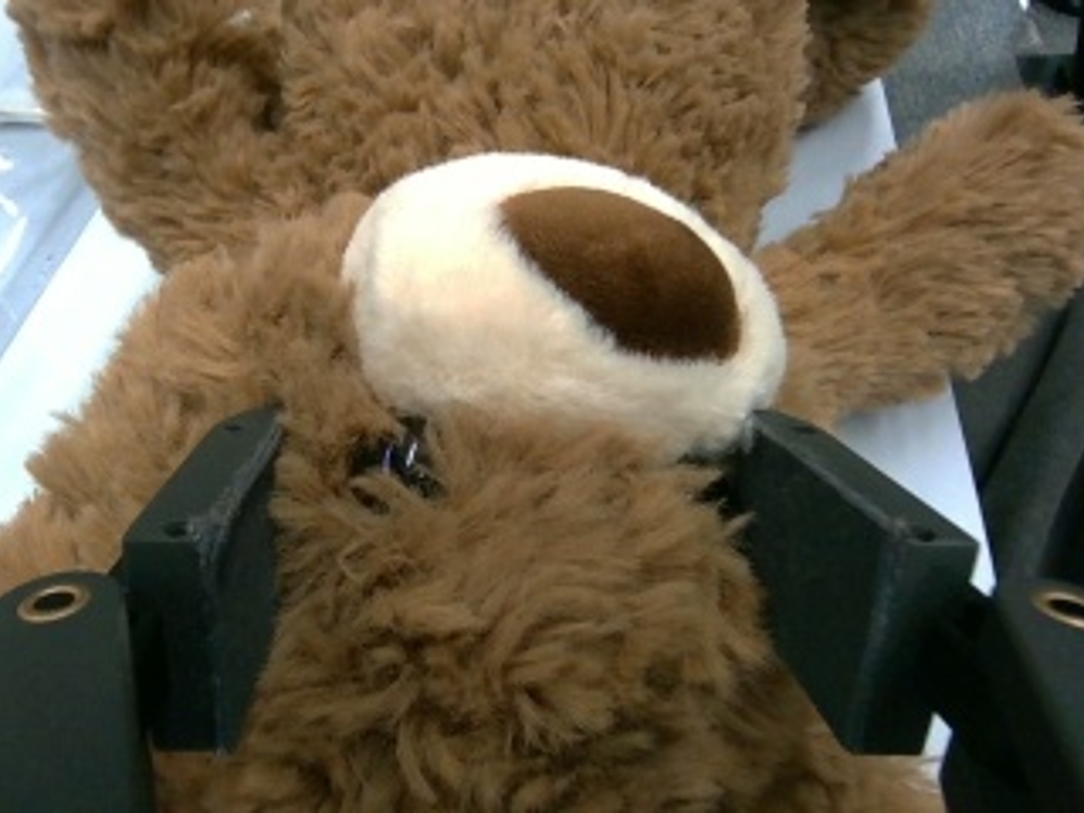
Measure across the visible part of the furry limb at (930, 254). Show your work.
Real size ~ 5.0 cm
Endpoints: (872, 173), (1002, 355)
Size in the image = sqrt((1002 - 872)**2 + (355 - 173)**2) = 224 px
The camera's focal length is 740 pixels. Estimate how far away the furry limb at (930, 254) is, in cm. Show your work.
Depth = focal length * real size / size in the image = 740 * 5.0 / 224 = 16.5 cm
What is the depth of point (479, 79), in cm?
16.1
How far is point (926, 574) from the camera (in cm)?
6.5
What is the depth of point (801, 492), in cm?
7.9
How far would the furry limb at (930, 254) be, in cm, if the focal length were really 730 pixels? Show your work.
Depth = focal length * real size / size in the image = 730 * 5.0 / 224 = 16.3 cm
